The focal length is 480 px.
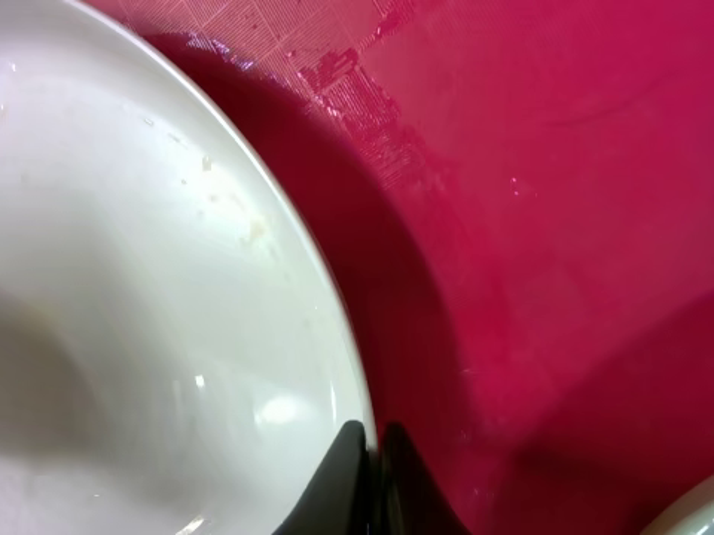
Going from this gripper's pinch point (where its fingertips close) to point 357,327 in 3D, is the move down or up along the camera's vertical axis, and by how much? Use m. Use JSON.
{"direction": "up", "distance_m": 0.022}

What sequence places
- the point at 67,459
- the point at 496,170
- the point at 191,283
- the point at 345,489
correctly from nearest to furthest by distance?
the point at 345,489 → the point at 496,170 → the point at 191,283 → the point at 67,459

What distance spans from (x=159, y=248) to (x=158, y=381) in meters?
0.033

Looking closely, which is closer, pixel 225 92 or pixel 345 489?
pixel 345 489

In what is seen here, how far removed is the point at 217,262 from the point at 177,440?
48mm

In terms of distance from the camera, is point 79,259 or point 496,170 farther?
point 79,259

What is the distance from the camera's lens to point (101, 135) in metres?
0.107

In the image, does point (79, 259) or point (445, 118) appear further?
point (79, 259)

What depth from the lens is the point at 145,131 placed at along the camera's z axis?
0.103 meters

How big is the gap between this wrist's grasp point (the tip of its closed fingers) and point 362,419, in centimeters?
0.8

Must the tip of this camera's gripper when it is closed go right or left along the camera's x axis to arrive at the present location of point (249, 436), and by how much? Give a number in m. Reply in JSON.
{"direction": "left", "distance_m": 0.028}

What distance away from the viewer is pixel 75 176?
0.365ft

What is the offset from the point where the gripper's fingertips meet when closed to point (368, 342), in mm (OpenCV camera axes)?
(-1, -19, 7)

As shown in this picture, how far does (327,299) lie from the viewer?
9.9 centimetres

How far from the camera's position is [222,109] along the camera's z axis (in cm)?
10.0

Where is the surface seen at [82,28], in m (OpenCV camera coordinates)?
(-0.058, -0.050, 0.102)

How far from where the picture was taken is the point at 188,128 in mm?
100

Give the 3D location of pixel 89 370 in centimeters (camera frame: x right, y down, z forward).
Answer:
(-6.7, 2.6, 12.3)

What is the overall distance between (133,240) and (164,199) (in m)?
0.013

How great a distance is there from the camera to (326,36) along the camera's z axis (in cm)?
9.0

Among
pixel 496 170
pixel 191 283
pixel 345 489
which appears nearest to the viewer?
pixel 345 489

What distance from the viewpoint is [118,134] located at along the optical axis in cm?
10.5

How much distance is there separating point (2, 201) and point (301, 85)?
82mm

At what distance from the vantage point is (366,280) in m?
0.099

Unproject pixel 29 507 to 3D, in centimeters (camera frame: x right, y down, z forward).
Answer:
(-9.3, 6.8, 13.9)

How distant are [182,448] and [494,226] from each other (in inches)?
3.60
